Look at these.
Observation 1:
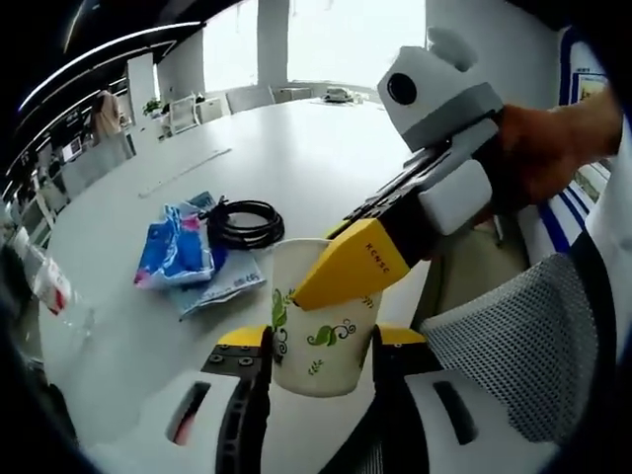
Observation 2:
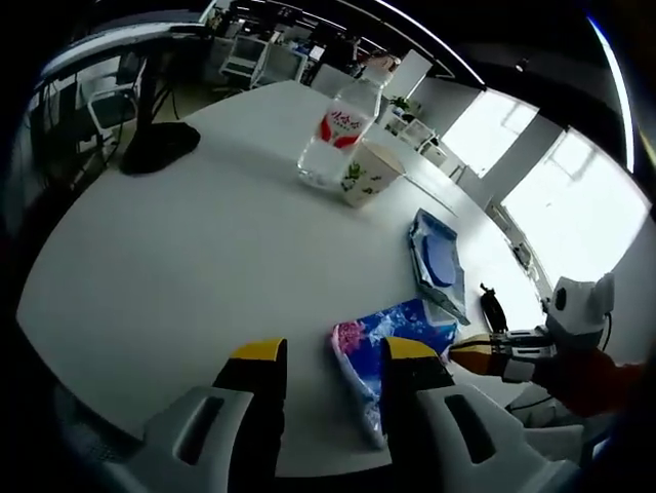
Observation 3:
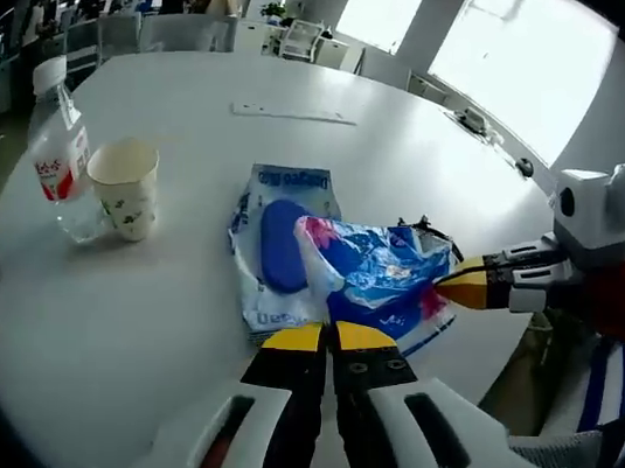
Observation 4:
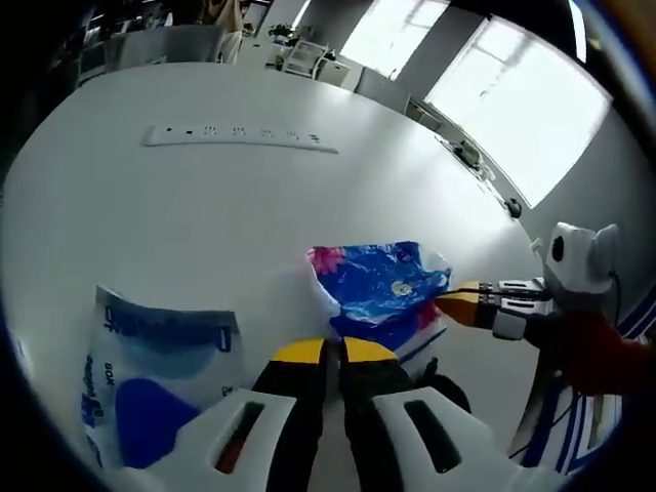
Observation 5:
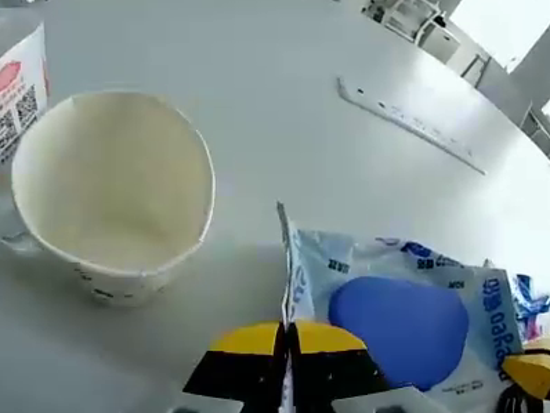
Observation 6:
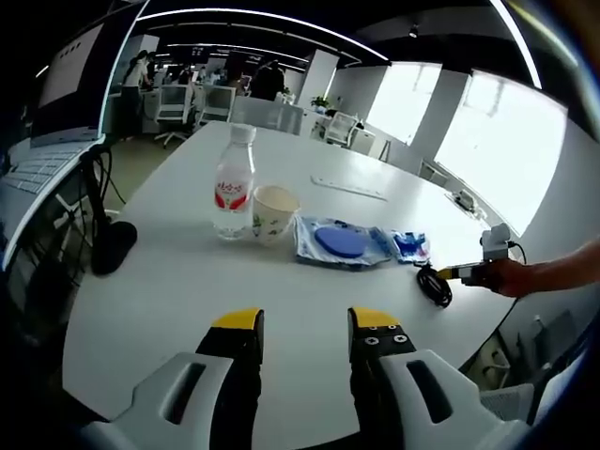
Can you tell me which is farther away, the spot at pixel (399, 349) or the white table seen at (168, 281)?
white table seen at (168, 281)
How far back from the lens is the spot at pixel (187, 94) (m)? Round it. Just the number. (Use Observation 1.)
3.1
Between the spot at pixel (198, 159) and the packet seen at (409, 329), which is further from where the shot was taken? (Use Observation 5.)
packet seen at (409, 329)
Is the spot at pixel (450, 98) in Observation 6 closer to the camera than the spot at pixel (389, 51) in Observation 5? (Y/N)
N
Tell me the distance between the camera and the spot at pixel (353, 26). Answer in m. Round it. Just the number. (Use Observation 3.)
2.9
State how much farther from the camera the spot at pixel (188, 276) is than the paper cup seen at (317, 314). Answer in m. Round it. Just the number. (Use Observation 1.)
0.1
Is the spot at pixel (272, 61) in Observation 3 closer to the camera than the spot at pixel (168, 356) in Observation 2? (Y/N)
N
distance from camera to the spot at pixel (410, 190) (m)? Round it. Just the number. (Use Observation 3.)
0.4
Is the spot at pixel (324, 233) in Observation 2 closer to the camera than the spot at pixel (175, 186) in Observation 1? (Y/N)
Y
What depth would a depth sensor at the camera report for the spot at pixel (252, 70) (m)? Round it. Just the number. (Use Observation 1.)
2.4
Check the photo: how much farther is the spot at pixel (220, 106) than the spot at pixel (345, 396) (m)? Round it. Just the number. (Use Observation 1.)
2.5
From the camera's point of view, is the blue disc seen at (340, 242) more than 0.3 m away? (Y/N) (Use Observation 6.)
Y
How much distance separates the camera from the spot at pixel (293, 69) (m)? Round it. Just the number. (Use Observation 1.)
2.1
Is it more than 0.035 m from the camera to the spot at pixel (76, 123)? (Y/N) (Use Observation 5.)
Y
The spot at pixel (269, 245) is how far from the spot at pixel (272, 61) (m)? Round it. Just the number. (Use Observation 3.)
0.9
